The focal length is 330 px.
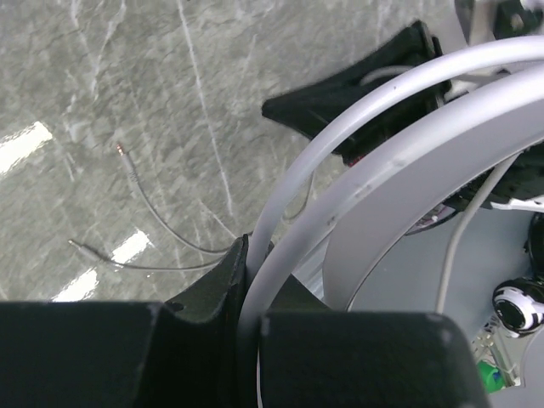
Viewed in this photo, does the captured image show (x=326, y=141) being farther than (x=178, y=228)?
No

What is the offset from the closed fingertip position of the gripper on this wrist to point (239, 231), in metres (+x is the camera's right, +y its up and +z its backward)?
(-0.036, -0.016, -0.294)

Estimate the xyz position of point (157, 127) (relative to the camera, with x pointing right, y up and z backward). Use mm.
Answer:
(-128, 88, -374)

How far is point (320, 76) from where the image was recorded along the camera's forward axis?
18.05 inches

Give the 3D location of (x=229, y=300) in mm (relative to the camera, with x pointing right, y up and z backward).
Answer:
(-10, -23, -83)

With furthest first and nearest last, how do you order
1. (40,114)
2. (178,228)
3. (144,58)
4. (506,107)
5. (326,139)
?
(178,228)
(144,58)
(40,114)
(326,139)
(506,107)

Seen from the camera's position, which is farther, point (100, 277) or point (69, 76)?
point (100, 277)

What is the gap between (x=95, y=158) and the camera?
1.154 ft

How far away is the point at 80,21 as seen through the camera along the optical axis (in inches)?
12.79

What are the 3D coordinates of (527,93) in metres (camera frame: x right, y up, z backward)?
(0.056, 0.024, -0.072)

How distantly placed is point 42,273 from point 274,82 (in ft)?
1.141

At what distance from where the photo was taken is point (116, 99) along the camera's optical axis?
35.0 cm

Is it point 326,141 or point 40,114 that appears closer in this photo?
point 326,141

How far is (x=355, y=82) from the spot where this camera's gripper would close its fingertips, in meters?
0.164

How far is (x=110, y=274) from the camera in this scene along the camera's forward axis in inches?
14.89

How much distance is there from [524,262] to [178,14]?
2.954 feet

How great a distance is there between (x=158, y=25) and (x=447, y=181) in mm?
365

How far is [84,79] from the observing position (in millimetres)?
335

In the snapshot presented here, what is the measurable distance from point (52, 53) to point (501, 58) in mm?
374

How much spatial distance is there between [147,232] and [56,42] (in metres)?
0.212

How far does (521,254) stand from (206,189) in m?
0.781

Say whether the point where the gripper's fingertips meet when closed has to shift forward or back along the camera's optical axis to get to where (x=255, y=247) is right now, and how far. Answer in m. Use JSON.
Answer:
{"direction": "back", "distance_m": 0.034}

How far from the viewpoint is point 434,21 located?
0.538 m

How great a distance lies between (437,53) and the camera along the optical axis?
233 mm

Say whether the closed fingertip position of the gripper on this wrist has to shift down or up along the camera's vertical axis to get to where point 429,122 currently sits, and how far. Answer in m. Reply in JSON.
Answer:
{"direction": "up", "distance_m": 0.037}

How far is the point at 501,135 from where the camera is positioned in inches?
3.30

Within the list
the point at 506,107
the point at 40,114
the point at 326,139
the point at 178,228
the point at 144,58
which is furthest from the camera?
the point at 178,228
